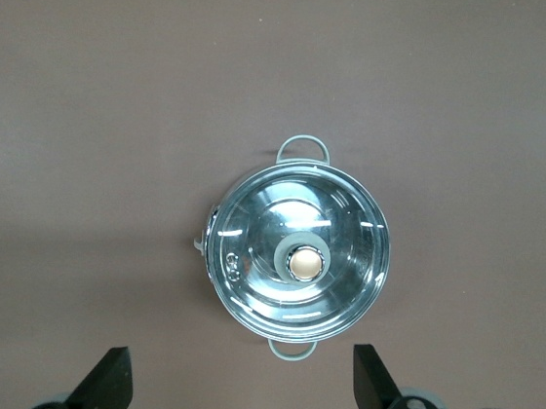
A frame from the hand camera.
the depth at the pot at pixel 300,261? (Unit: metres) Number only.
0.444
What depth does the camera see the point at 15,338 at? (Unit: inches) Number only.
23.6
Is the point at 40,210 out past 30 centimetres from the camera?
Yep
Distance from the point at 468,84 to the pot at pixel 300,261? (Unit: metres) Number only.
0.429
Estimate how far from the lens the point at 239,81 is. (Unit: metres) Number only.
0.599
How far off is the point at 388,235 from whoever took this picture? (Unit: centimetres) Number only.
49.9
